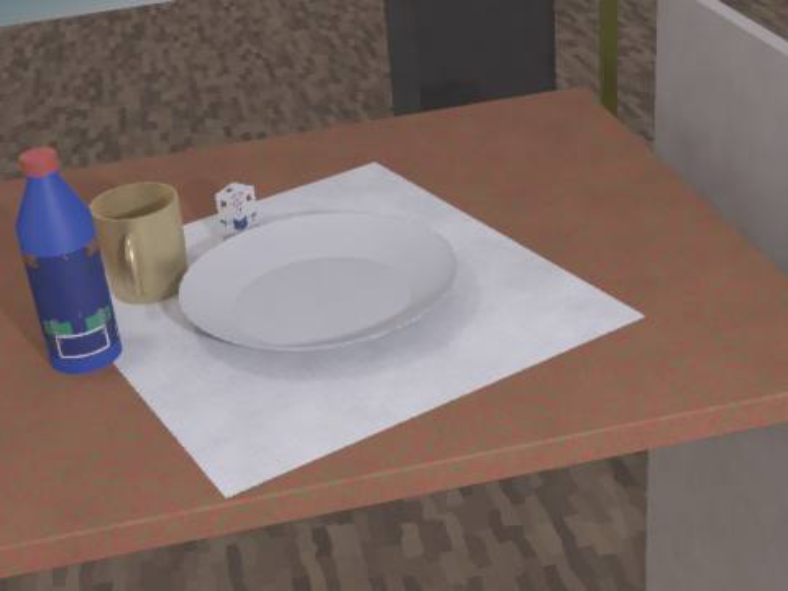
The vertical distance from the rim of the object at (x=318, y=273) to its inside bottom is 2.7 centimetres.
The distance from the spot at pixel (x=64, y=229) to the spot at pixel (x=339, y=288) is 26.9 centimetres.
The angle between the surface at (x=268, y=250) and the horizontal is 29 deg.
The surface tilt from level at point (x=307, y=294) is 0 deg.
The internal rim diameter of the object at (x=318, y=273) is 25.4 centimetres.
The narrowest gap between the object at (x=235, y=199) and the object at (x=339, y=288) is 1.1 centimetres.
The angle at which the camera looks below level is 29 deg.
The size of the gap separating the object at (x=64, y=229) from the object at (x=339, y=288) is 5.8 centimetres.
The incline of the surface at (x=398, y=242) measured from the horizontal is 30 deg.
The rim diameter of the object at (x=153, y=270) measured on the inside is 7.9 centimetres.
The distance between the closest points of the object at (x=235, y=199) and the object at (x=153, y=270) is 5.0 centimetres.
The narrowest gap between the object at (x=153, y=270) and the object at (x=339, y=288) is 1.3 centimetres.
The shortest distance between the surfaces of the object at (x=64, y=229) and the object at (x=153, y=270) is 3.2 centimetres.
